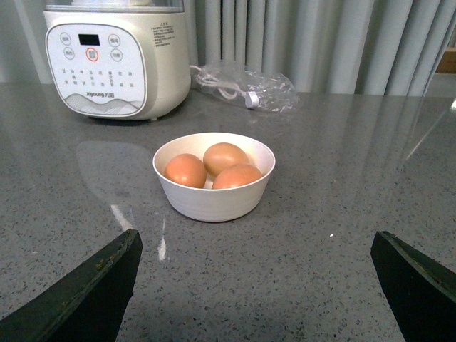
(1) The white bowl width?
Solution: Around 0.096 m across.
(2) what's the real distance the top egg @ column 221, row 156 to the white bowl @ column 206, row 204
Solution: They're about 0.069 m apart.
